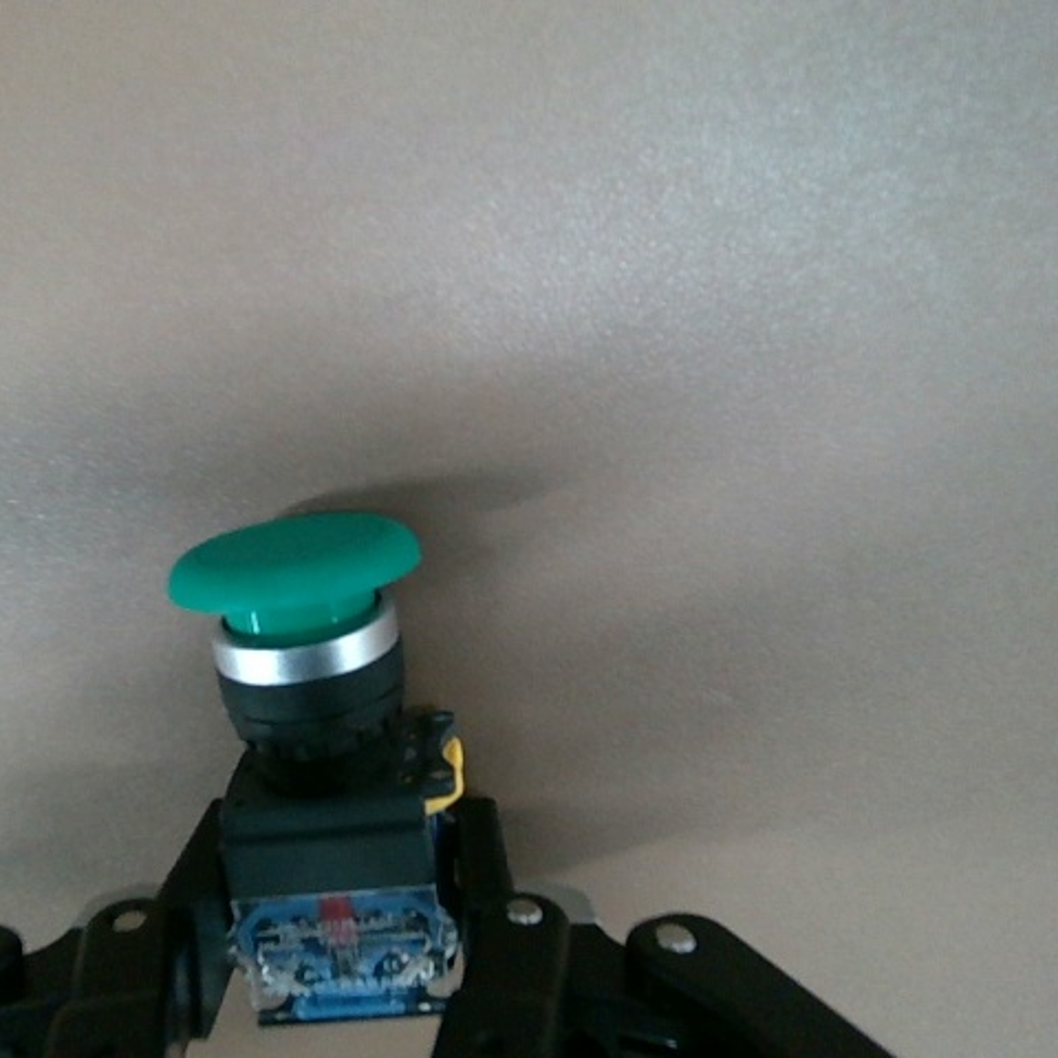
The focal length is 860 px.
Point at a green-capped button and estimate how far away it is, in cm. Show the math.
Location: (296, 578)
Edges: (168, 594), (413, 566)
Span in the image = sqrt((413 - 168)^2 + (594 - 566)^2) = 247 px
Physical span ≈ 3.9 cm
Depth = focal length * physical span / span in the image = 860 * 3.9 / 247 = 13.6 cm
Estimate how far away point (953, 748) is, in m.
0.15
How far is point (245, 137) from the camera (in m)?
0.14
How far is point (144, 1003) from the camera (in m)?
0.09
